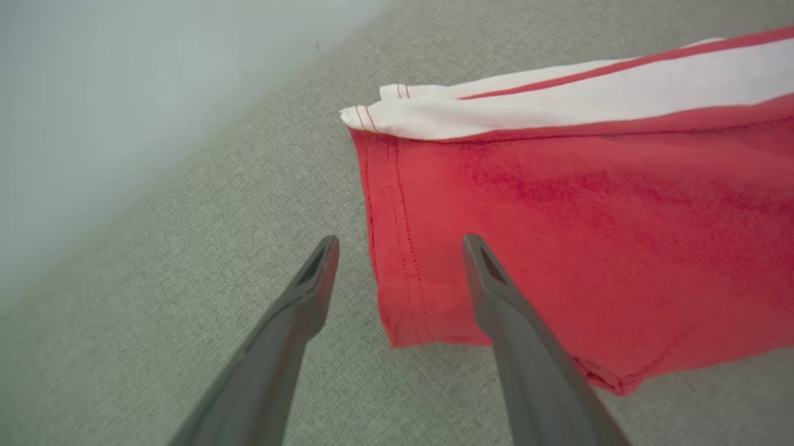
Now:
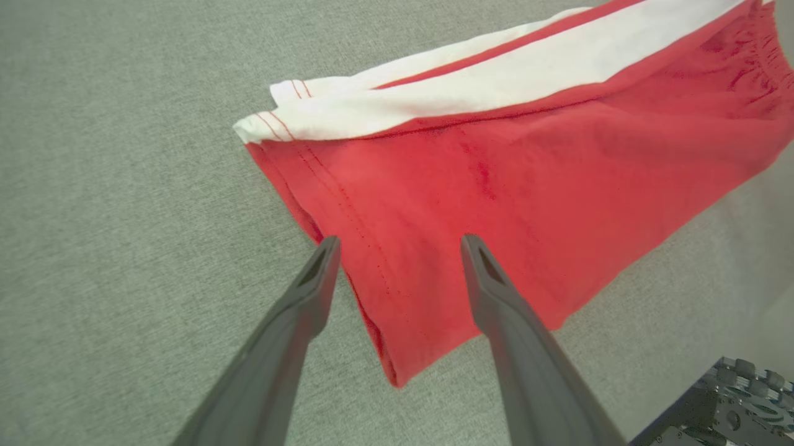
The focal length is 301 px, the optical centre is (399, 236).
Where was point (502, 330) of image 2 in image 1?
on the gripper
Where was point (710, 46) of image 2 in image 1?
out of view
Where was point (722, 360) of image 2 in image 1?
out of view
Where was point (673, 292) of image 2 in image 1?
out of view
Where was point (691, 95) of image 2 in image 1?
out of view
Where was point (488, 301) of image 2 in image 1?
on the gripper
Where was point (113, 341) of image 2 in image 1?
out of view
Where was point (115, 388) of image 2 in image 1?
out of view
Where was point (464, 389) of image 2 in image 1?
out of view
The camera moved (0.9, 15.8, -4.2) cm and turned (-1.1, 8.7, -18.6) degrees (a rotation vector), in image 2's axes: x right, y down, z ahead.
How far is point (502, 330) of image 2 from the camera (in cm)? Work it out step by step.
In image 1: it moves with the camera, so can't triangulate
Depth ≈ 7.5 cm
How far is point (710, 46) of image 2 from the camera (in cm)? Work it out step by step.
In image 1: out of view, so can't triangulate
Depth ≈ 18.2 cm
